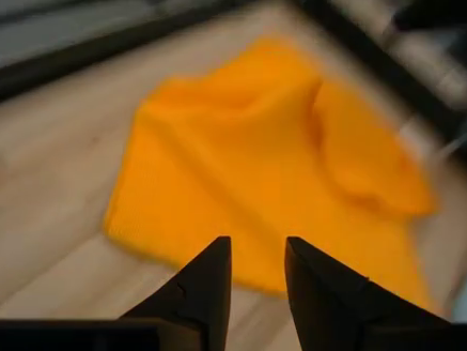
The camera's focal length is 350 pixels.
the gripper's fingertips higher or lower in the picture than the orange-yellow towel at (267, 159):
lower
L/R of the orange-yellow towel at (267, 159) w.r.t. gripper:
right
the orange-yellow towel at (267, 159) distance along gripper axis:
23 cm
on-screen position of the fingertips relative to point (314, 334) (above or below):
above
